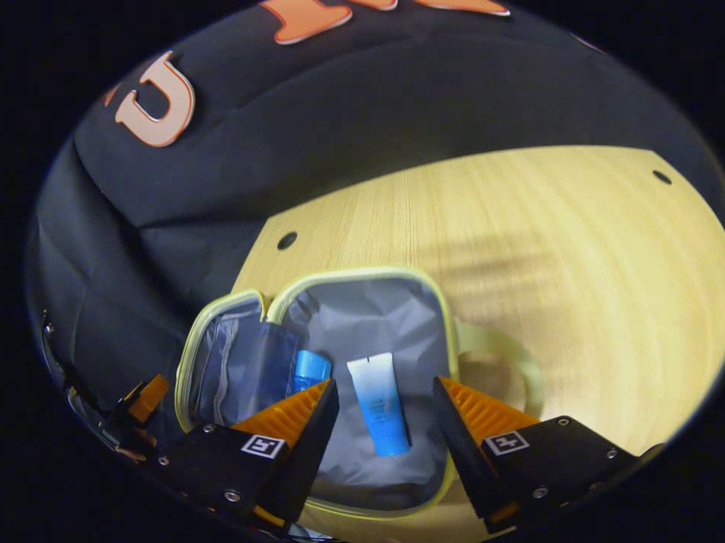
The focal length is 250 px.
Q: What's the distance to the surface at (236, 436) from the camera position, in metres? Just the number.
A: 0.060
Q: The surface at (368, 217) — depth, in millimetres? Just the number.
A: 425
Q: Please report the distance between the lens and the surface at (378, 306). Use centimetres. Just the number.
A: 26.5
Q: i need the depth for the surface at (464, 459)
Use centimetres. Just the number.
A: 6.3
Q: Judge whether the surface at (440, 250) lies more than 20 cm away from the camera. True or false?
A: True.
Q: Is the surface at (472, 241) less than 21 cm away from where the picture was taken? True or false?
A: False.
